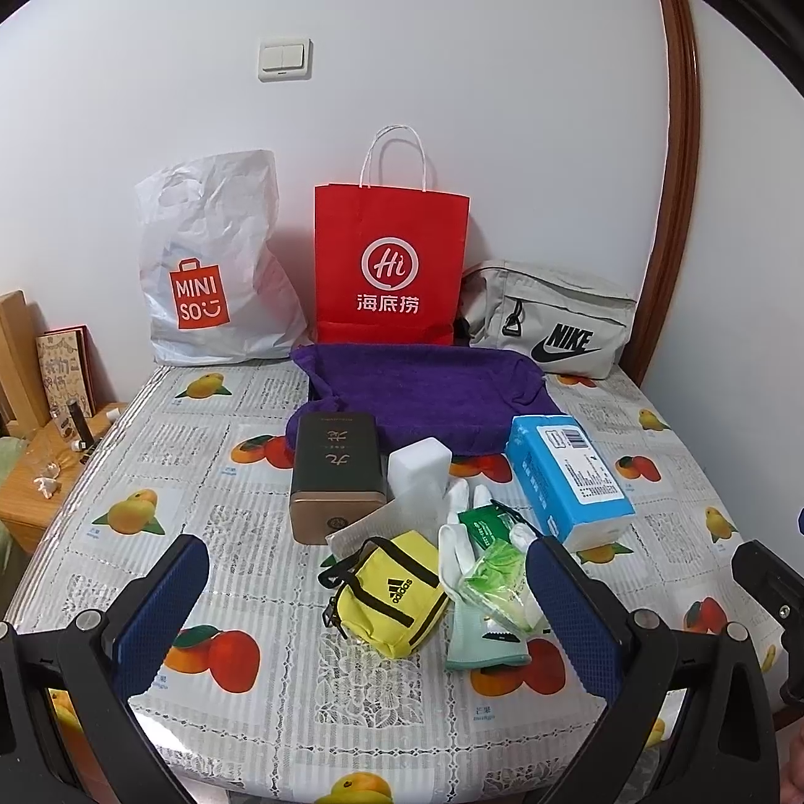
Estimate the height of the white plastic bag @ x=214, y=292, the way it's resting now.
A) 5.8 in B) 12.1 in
B

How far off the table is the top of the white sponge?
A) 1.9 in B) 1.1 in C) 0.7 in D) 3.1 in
D

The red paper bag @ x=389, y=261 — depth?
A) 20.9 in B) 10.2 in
A

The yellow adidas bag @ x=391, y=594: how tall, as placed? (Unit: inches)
1.2 in

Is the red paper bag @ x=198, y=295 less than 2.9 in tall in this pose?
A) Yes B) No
B

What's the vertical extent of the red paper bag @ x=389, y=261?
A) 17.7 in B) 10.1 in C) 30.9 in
B

